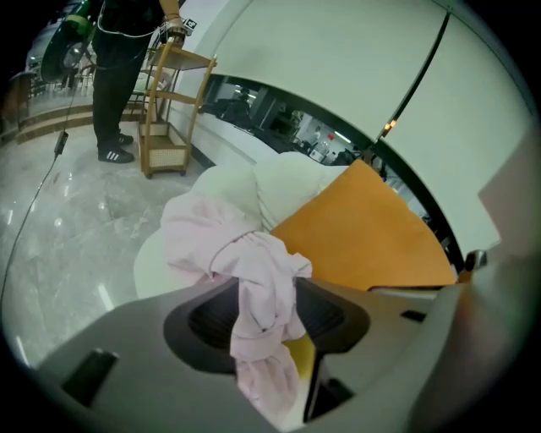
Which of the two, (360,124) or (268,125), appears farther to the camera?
(268,125)

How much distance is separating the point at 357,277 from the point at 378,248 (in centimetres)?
7.6

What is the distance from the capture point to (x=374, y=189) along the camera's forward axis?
26.0 centimetres

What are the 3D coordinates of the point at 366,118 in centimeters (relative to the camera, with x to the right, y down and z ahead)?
(50.3, -51.5, 47.3)

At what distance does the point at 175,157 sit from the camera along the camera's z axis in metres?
0.619

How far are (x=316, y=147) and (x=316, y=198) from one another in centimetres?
39.1

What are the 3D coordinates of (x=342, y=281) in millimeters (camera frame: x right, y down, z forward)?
(149, 133, 226)

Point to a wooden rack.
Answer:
(169, 109)

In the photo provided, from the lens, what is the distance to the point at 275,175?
35.9cm

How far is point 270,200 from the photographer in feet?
1.176

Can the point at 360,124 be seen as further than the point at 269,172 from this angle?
Yes

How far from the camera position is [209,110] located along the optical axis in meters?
0.733

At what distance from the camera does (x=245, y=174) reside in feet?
1.088

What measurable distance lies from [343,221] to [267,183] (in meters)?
0.222

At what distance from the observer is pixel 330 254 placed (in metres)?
0.254

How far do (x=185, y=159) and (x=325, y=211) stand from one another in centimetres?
83.1

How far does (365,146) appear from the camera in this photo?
2.325ft

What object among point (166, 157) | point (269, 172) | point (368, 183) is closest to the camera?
point (368, 183)
